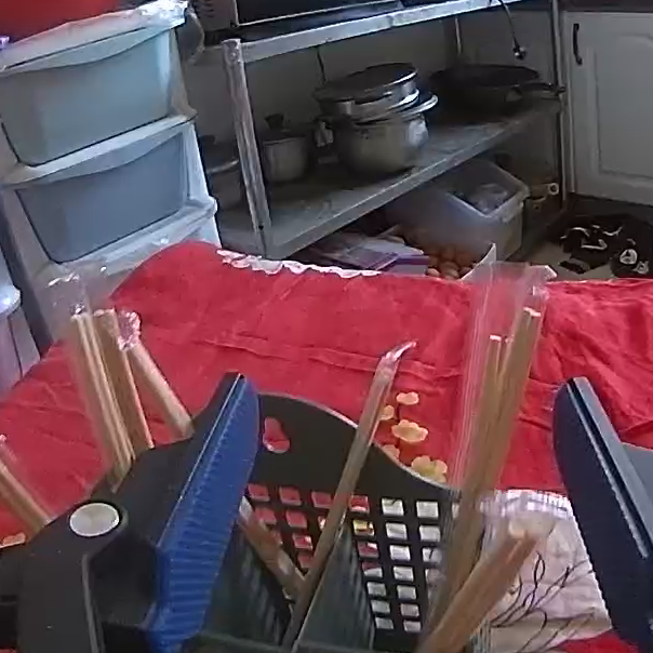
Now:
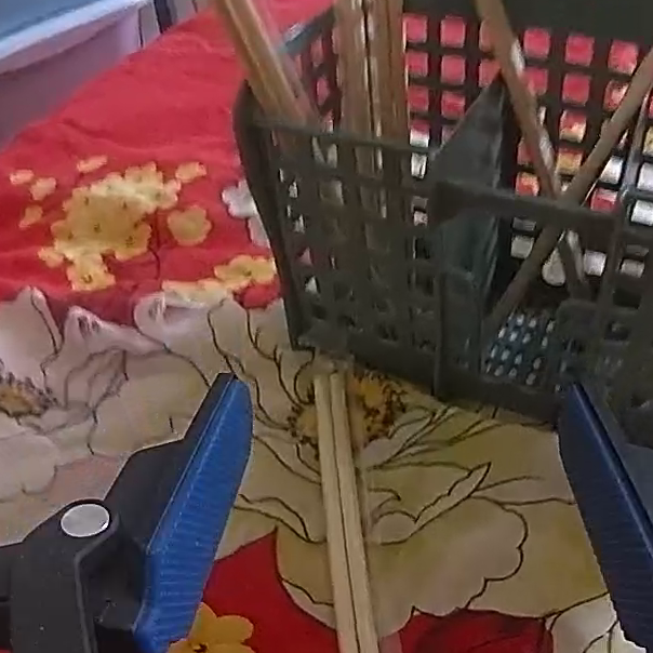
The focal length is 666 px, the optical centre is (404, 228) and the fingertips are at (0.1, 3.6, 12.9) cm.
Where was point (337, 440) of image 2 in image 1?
out of view
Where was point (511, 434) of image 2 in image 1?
out of view
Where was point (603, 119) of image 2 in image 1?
[317, 544]
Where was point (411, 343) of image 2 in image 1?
out of view
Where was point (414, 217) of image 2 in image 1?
out of view
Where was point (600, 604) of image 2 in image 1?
out of view
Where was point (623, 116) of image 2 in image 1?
[325, 548]
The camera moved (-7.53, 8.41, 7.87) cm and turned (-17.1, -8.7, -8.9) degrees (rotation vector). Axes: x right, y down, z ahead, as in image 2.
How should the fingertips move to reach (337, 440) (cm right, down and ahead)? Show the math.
Match in image 1: out of view, so can't triangulate
Depth ≈ 21.8 cm
Right of the camera ≈ -2.3 cm
Down from the camera ≈ 7.2 cm
Offset = (right, down, depth) − fingertips = (-2.3, 7.2, 21.8) − (0.1, 3.6, 12.9) = (-2.4, 3.6, 8.9) cm
If I closed now, would that point be between the fingertips? no
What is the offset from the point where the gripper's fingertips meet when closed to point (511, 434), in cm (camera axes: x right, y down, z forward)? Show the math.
Match in image 1: out of view, so can't triangulate
Depth ≈ 20.7 cm
Right of the camera ≈ 3.5 cm
Down from the camera ≈ 6.7 cm
Offset = (right, down, depth) − fingertips = (3.5, 6.7, 20.7) − (0.1, 3.6, 12.9) = (3.4, 3.1, 7.8) cm
If I closed now, would that point be between the fingertips? no
